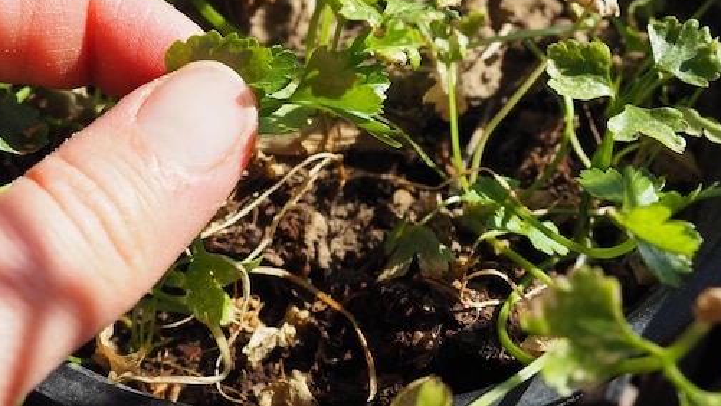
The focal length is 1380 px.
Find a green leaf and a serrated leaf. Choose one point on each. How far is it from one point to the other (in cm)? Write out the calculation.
Green leaf: at (238, 59), depth ≈ 24.0 cm
Serrated leaf: at (582, 330), depth ≈ 18.5 cm
Gap across the image ≈ 6.3 cm
Depth gap = 24.0 − 18.5 = 5.5 cm
Straight-line distance = √(gap across the image² + depth gap²) = √(6.3² + 5.5²) = 8.4 cm
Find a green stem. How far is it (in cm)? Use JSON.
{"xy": [455, 123], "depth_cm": 27.0}
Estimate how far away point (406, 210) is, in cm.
28.1
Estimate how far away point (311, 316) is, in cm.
26.4
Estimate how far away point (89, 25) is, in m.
0.266
